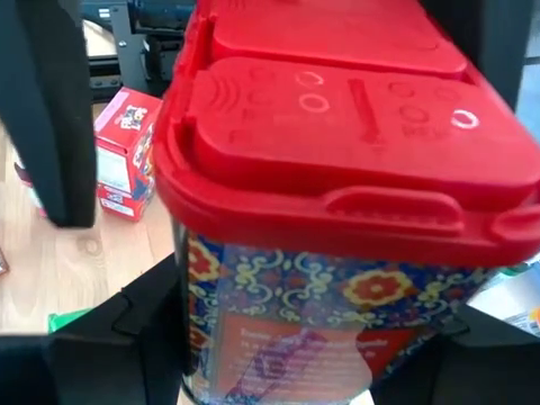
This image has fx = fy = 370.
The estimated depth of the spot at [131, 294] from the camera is 7.1 cm.
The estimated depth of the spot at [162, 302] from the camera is 7.0 cm.
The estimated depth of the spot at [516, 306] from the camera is 44.7 cm.
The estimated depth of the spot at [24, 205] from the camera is 37.0 cm.
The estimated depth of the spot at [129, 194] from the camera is 34.2 cm.
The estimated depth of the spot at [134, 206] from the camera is 36.1 cm.
